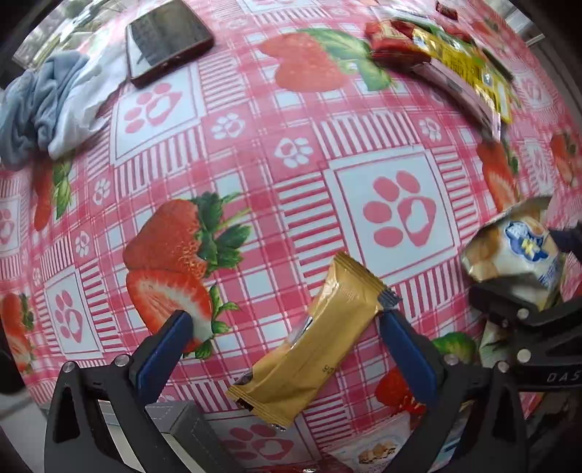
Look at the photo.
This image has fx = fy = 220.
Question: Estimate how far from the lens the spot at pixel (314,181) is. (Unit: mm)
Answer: 112

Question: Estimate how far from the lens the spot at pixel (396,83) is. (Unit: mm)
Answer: 114

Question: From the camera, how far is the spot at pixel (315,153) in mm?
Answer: 112

